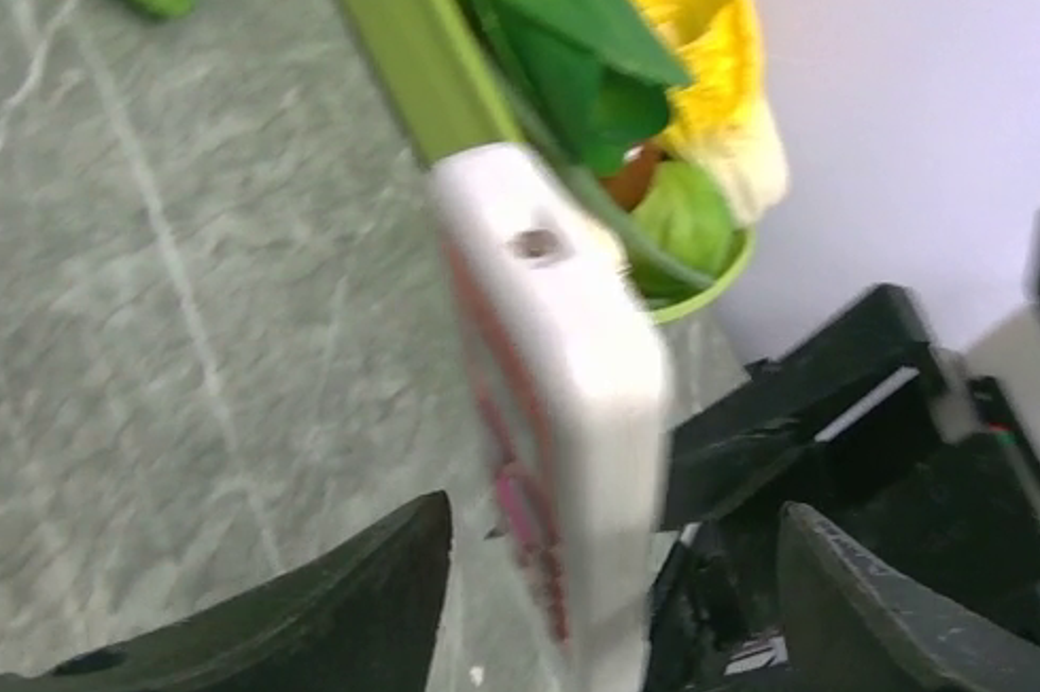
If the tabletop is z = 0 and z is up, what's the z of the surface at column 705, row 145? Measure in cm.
11 centimeters

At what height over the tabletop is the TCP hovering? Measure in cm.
23 centimeters

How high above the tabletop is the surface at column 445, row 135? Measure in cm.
3 centimeters

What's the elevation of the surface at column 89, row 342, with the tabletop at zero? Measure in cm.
0 centimeters

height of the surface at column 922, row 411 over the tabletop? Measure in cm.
26 centimeters

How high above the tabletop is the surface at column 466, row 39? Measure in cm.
8 centimeters

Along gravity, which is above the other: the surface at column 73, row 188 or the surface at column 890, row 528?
The surface at column 890, row 528

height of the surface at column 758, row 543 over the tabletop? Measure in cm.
21 centimeters

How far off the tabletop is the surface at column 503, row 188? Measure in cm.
26 centimeters

